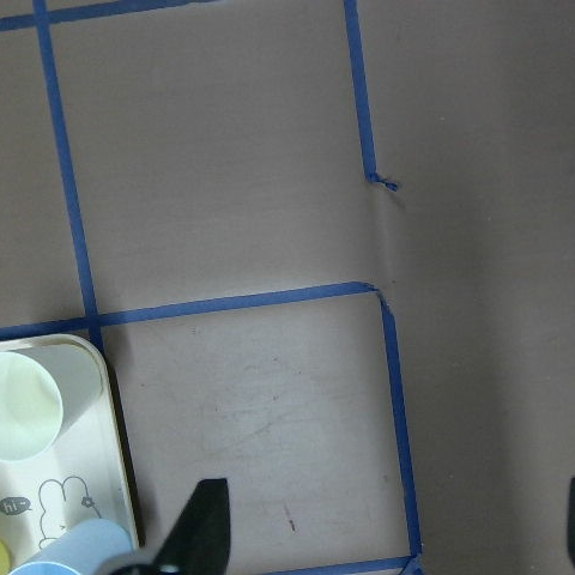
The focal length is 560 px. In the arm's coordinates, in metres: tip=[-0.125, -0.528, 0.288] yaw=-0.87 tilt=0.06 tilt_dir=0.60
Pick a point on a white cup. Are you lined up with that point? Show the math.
White cup: at (31, 389)
Going straight down, the gripper lands at: (377, 342)
Offset right in the picture ~ -0.287 m
Offset up in the picture ~ -0.034 m
Picture right, in the arm's axes = (cos(yaw), sin(yaw)) = (cos(-0.87), sin(-0.87)) = (0.645, -0.764)
Picture up, in the arm's axes = (-sin(yaw), cos(yaw)) = (0.764, 0.645)
Move = offset right * picture right + offset up * picture up = -0.287 * (0.645, -0.764) + (-0.034) * (0.764, 0.645) = (-0.211, 0.197) m
Target = tip + move = (-0.125, -0.528) + (-0.211, 0.197) = (-0.336, -0.331) m
Distance to move = sqrt((-0.211)**2 + 0.197**2) = 0.289 m
Lined up (within 0.02 m)? 0.289 >= 0.02, so no
